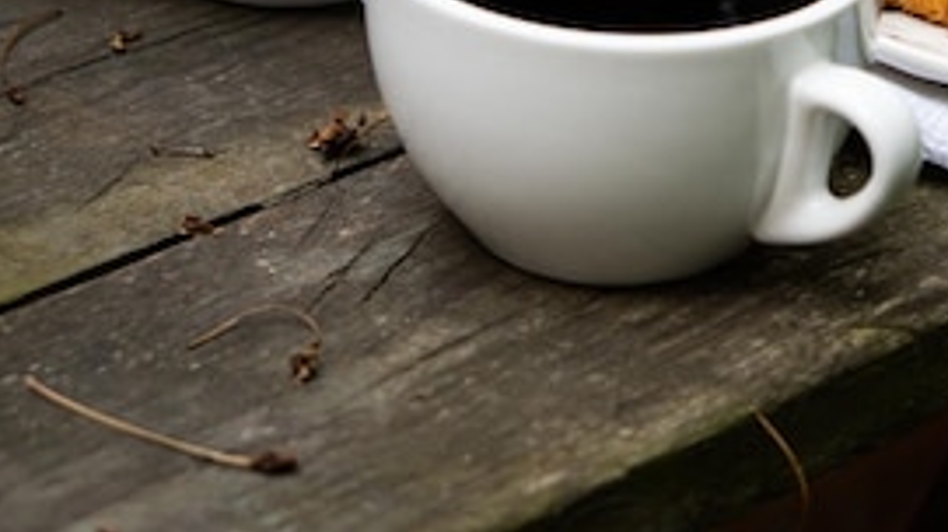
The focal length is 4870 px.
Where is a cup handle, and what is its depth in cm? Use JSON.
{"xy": [820, 145], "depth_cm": 88.8}
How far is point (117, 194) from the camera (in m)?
0.923
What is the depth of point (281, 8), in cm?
98.9
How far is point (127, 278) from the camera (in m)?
0.898
